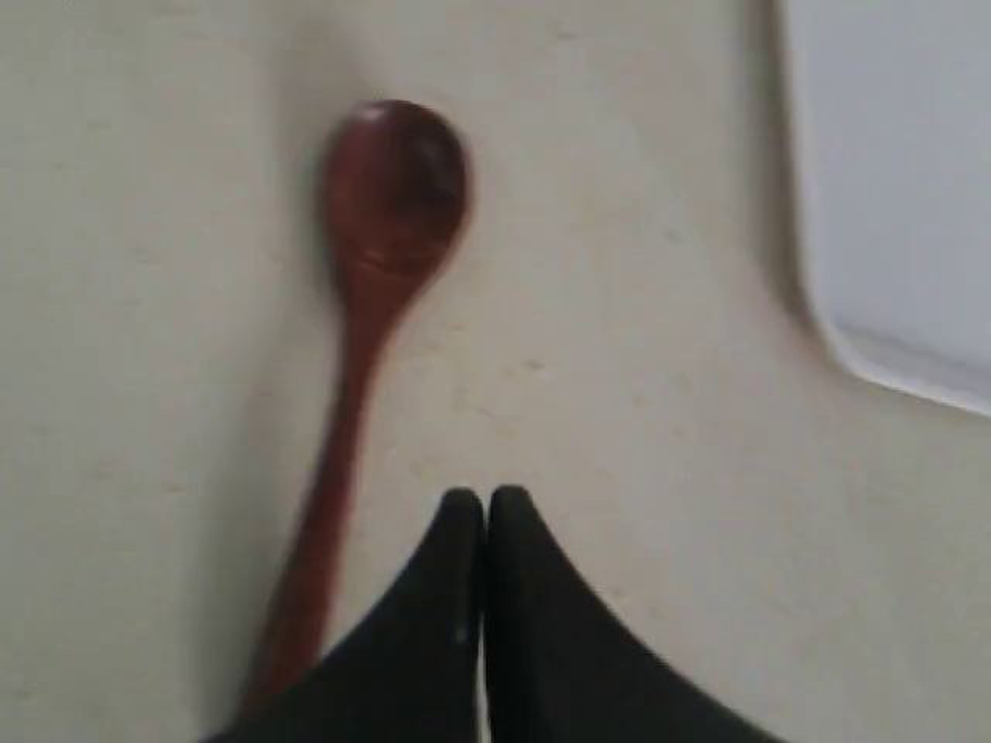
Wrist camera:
Before grasping the white tray at <889, 76>, does the gripper need to go left? (yes/no)
No
Before grasping the wooden spoon at <394, 174>, does the gripper need to go left? (yes/no)
Yes
Tool tip moves 20 in along its heading. Still short of the white tray at <889, 76> afterwards? (yes/no)
No
By how much should the gripper move forward to bring its tips level with the wooden spoon at <394, 174>?
4.6 in
According to the camera on the gripper, do we move up or down to point at the wooden spoon at <394, 174>?
Up
